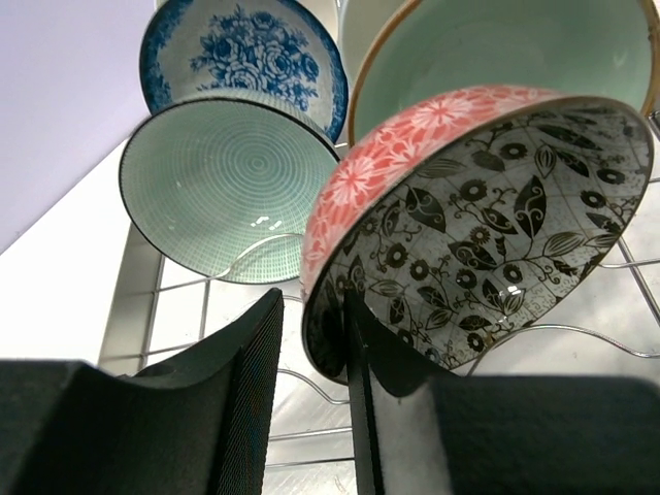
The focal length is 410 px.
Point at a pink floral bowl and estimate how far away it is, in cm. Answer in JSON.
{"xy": [480, 203], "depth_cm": 16.9}
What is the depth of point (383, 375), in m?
0.07
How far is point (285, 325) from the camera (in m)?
0.26
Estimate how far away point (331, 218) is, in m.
0.11
